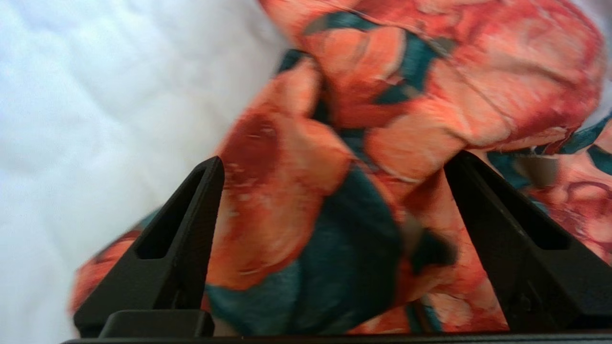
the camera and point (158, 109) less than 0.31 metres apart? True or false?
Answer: true
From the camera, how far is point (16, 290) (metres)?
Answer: Depth: 0.173 metres.
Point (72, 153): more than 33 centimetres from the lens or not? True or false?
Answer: false
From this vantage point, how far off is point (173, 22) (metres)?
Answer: Point (173, 22) sits about 0.211 metres away.
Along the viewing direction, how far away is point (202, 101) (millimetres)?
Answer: It's 205 millimetres away.
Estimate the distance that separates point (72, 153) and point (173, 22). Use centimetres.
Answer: Roughly 10.8 centimetres in a straight line.
